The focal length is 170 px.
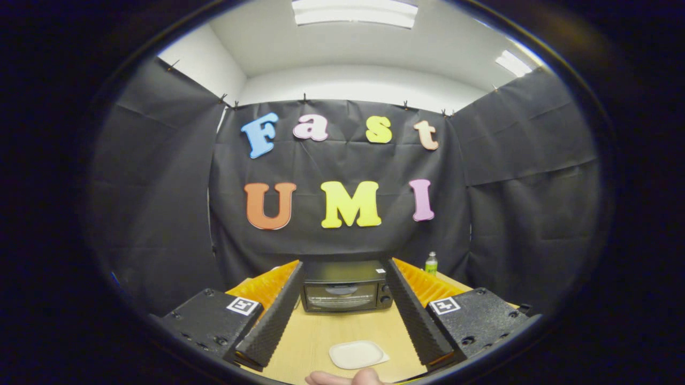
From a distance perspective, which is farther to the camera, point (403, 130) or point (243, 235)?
point (403, 130)

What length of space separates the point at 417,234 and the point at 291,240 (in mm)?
771

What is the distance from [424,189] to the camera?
41.63 inches

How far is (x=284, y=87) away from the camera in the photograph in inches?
46.94

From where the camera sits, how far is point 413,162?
1.098 m

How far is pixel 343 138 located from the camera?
1072mm

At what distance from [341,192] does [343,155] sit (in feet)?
0.882

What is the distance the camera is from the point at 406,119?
1187 mm

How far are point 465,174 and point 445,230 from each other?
1.758 ft

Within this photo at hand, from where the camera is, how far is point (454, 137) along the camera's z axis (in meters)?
1.167

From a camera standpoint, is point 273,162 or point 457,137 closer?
point 273,162

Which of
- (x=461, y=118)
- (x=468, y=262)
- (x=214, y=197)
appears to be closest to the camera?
(x=214, y=197)

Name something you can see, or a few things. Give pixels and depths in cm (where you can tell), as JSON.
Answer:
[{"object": "table", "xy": [311, 337]}, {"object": "oven", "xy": [345, 287], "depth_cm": 51.0}, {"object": "white plate", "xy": [357, 354]}]

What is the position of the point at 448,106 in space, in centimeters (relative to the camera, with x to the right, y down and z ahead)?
(107.0, -108.2, 134.6)

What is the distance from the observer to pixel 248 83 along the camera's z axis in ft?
3.872

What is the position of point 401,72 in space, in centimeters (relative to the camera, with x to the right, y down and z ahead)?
(61.8, -161.9, 139.8)

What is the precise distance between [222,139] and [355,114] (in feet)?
3.175

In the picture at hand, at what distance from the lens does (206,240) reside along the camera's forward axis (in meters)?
0.725
